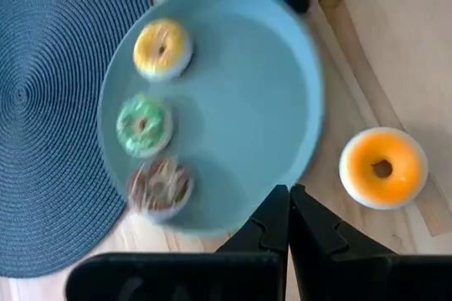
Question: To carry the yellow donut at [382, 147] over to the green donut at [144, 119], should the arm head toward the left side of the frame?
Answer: yes

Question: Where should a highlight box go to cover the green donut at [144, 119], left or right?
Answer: left

